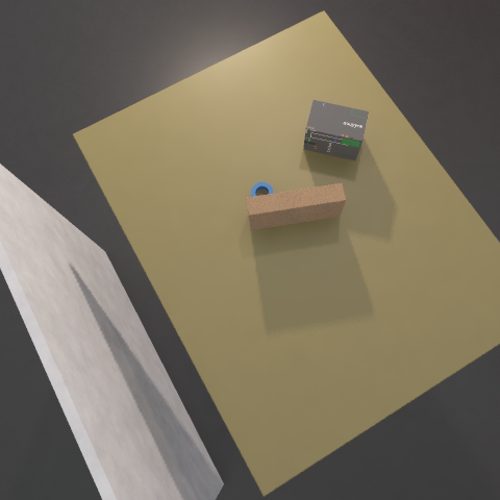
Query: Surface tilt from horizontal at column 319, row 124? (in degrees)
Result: 0
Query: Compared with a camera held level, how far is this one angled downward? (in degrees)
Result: 73
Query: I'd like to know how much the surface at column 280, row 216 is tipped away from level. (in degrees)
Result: 90
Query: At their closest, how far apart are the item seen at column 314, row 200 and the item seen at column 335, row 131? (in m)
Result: 0.113
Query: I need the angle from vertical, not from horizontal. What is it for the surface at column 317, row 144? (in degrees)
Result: 0
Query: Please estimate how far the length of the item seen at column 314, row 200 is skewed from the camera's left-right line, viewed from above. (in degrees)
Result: 9
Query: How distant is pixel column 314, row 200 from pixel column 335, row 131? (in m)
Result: 0.178
